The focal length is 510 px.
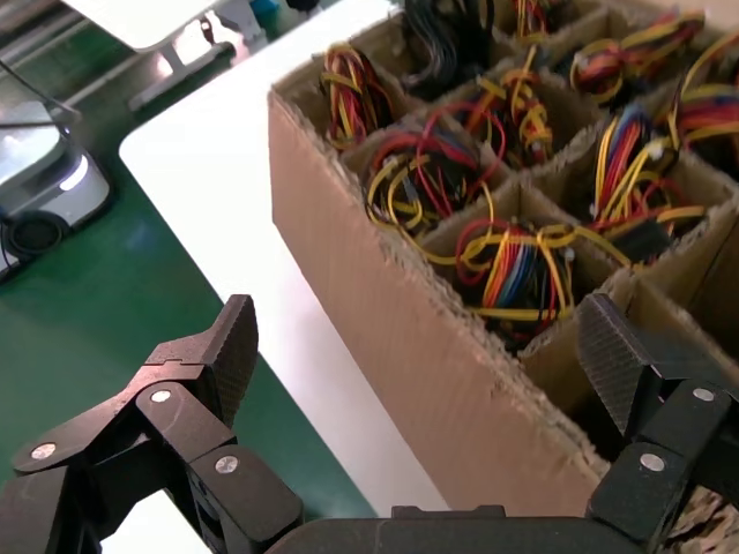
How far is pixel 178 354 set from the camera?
11.8 centimetres

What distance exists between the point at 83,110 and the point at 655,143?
259.4 cm

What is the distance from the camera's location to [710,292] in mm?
314

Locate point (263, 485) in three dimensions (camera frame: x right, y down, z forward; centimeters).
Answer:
(-1.6, 3.3, 7.9)

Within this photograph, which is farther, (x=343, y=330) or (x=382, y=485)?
(x=382, y=485)

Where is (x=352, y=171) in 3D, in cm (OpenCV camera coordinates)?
(-1.2, -7.4, 35.5)

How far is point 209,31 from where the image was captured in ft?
7.64

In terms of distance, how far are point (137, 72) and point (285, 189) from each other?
7.789 feet

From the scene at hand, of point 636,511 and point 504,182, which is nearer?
point 636,511

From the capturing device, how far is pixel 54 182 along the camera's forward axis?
5.582 ft

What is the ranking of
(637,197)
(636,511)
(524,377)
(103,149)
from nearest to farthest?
(636,511)
(524,377)
(637,197)
(103,149)

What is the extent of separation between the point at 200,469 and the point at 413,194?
244 mm

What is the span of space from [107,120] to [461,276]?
2.36 meters

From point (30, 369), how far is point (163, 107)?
1.19 m

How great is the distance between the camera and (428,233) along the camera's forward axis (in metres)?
0.30

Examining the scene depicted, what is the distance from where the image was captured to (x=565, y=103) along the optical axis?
1.125ft

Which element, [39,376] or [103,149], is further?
[103,149]

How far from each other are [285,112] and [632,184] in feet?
0.80

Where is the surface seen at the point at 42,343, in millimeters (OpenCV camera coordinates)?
(-1018, 207, 1581)

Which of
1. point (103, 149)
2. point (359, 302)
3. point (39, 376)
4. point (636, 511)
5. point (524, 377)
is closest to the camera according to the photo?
point (636, 511)

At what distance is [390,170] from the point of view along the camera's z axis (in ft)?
1.01

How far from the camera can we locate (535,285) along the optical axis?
25.3cm

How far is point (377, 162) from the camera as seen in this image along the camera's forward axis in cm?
35.2
